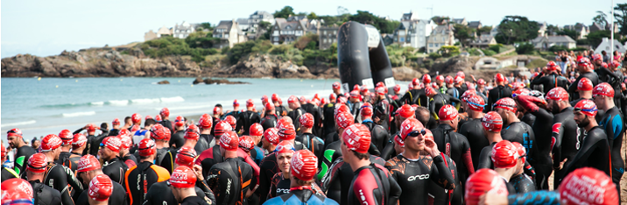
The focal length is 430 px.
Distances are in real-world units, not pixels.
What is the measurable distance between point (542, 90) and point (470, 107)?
7.19 meters

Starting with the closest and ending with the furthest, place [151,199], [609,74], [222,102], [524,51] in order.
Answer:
1. [151,199]
2. [609,74]
3. [222,102]
4. [524,51]

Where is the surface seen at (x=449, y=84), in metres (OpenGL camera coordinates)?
(3.35, 0.44, -10.50)

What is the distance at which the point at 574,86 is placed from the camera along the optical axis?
7879 mm

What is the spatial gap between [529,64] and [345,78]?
53811mm

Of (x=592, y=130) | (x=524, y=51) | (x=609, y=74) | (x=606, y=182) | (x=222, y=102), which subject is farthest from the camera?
(x=524, y=51)

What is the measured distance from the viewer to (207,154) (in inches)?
202

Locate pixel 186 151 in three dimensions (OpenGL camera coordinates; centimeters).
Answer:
(-130, -51, -436)

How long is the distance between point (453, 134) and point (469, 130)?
0.56 m

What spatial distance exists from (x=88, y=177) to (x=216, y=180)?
4.24 feet

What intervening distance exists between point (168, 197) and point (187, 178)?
0.35 metres

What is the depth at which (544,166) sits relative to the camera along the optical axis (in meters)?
5.25

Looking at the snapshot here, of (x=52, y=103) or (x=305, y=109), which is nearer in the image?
(x=305, y=109)

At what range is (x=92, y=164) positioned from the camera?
436 centimetres

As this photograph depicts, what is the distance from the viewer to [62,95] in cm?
5544

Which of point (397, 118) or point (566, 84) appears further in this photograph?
point (566, 84)

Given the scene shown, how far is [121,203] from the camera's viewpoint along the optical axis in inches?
165

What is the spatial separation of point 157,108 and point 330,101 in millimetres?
27154

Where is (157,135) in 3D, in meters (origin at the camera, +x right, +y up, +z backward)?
(-2.16, -0.45, -5.88)

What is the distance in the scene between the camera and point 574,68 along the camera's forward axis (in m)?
15.2

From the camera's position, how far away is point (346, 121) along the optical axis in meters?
5.23

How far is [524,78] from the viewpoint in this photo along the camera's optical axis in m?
17.9

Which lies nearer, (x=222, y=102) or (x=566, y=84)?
(x=566, y=84)
